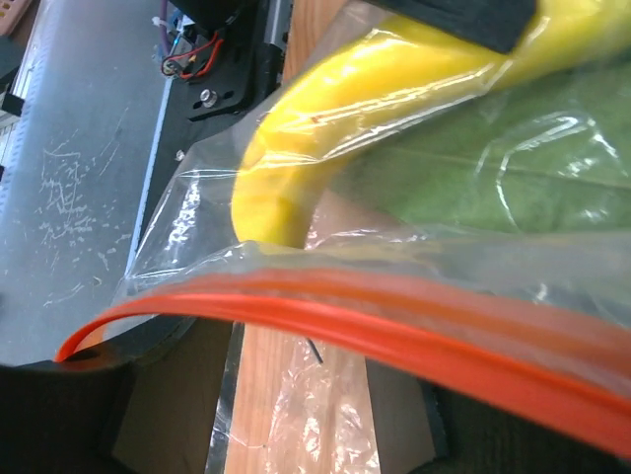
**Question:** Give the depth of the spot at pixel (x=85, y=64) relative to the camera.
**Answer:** ~486 mm

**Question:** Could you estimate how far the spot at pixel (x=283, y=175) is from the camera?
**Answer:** ~139 mm

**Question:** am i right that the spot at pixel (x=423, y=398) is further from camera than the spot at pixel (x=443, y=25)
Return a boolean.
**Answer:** False

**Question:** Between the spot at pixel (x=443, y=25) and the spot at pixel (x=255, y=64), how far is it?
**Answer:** ~217 mm

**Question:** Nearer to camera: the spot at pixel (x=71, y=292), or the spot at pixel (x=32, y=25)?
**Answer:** The spot at pixel (x=71, y=292)

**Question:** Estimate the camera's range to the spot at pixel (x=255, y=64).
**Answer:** ~285 mm

